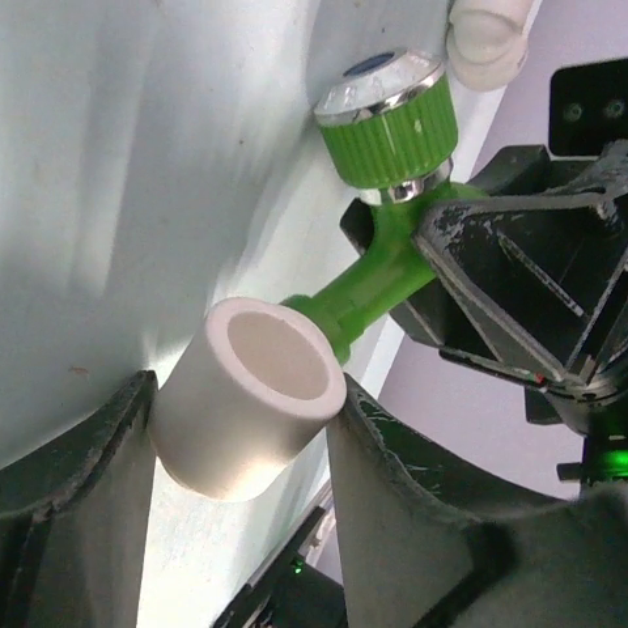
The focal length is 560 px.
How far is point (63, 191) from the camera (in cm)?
9.8
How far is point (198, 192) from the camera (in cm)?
13.6
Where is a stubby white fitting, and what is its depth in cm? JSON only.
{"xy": [253, 393], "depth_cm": 11.3}
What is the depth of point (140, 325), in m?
0.14
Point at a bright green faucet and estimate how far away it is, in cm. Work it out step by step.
Position in the image: (383, 114)
Opposite edges: (368, 326), (413, 52)
Span in the image = sqrt((413 - 368)^2 + (326 - 52)^2) = 278 px
True span ≈ 8.0 cm
Depth = focal length * true span / span in the image = 560 * 8.0 / 278 = 16.1 cm
